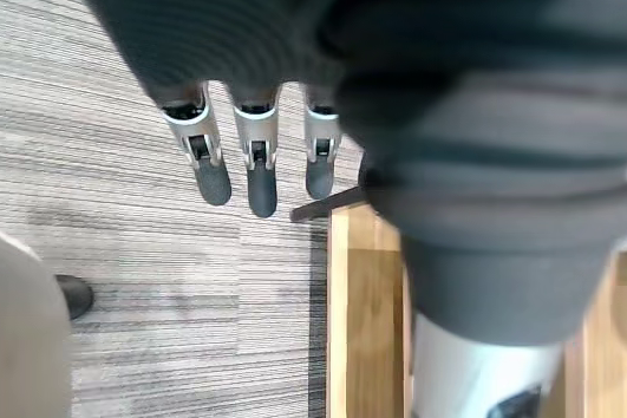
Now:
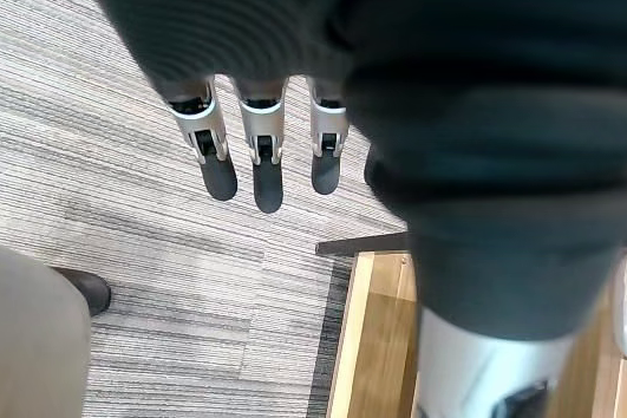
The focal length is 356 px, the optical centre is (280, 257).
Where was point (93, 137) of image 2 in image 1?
[40, 136]
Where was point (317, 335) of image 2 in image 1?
[306, 300]
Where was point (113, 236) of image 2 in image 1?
[83, 234]
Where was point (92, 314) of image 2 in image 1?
[75, 313]
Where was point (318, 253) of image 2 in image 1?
[293, 220]
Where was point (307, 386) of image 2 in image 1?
[304, 350]
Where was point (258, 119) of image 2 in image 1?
moved
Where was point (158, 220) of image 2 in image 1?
[126, 211]
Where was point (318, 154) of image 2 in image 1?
moved
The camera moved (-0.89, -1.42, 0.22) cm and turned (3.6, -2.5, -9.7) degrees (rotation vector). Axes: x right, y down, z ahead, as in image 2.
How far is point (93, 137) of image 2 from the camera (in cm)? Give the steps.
Match in image 1: (40, 136)
Lens distortion: small
Corrected for the turn = (40, 136) rotated by (-3.6, 2.5, 9.7) degrees = (87, 128)
Parallax in y = 128 − 137 = -9 px, too small to triangulate
Depth ≈ 50.8 cm
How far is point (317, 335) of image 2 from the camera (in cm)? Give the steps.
Match in image 1: (306, 300)
Lens distortion: small
Corrected for the turn = (306, 300) rotated by (-3.6, 2.5, 9.7) degrees = (312, 328)
Parallax in y = 328 − 335 = -7 px, too small to triangulate
Depth ≈ 65.8 cm
